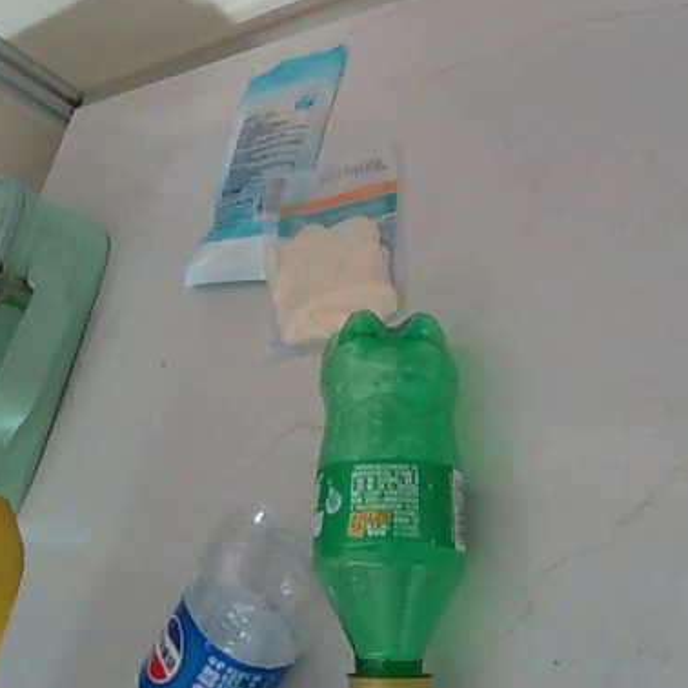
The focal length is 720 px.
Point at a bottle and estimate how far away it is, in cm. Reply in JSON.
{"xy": [390, 503], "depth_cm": 26.7}
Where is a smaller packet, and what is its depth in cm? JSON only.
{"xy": [328, 215], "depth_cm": 42.4}
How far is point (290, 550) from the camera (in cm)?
30.7
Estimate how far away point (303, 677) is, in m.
0.322
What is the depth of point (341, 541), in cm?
26.8
